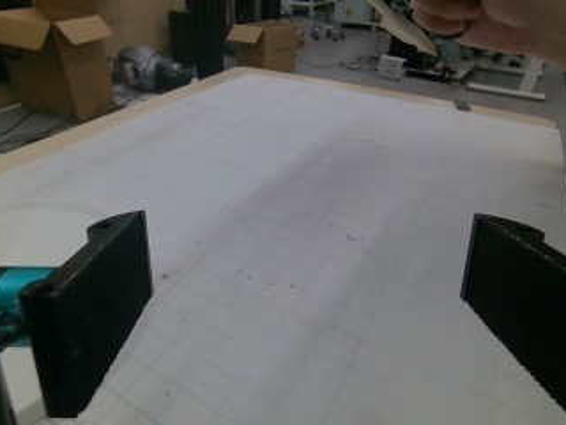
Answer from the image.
Depth to the spot at (92, 266), please. Measure in mm.
68 millimetres
does the spot at (367, 144) sit closer to the lens than the spot at (492, 188) does
Return a boolean.
false
Which of the spot at (183, 124) and the spot at (252, 301) is the camera farther from?
the spot at (183, 124)
So how far away from us is the spot at (483, 144) in this picture? Measure in mm.
479 millimetres
Along the viewing direction, how far away is the spot at (27, 100)? Measure in mm.
2265 millimetres
How much distance lies between the spot at (27, 100) and the spot at (483, 144), point to point? Measure in mm.
2609 millimetres
